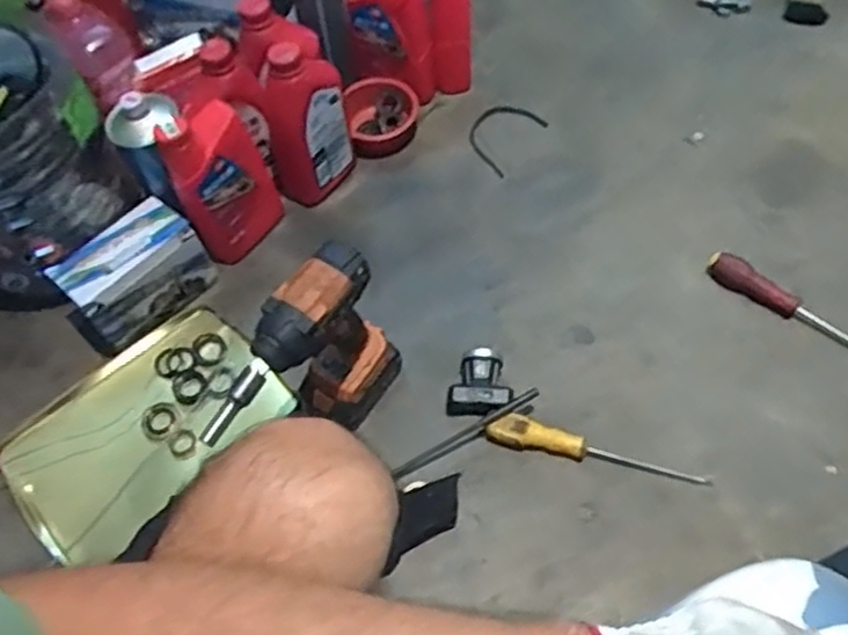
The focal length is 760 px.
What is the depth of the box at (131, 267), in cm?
94.3
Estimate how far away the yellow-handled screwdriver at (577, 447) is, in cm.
84.8
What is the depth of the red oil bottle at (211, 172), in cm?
95.6
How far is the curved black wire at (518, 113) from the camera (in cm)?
110.8
